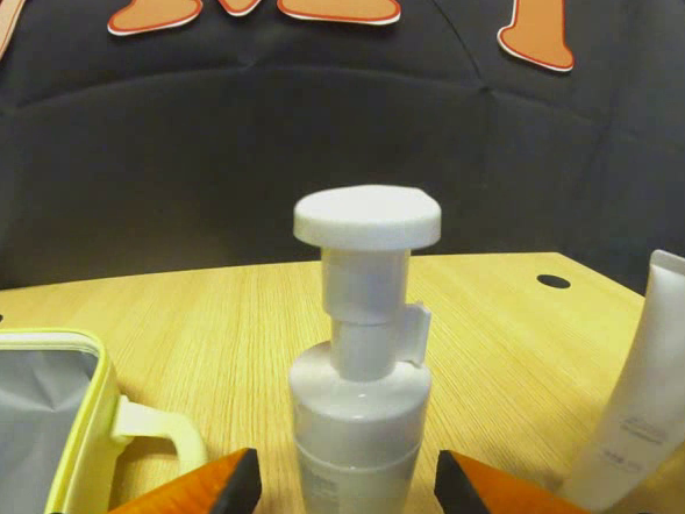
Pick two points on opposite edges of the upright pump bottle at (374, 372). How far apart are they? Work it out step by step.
Physical size ≈ 4.3 cm
Edge pixels: (290, 369), (430, 374)
Size in pixels = √((430 - 290)² + (374 - 369)²) = 140 px
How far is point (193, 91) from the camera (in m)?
0.35
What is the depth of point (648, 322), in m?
0.11
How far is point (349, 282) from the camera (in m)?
0.09
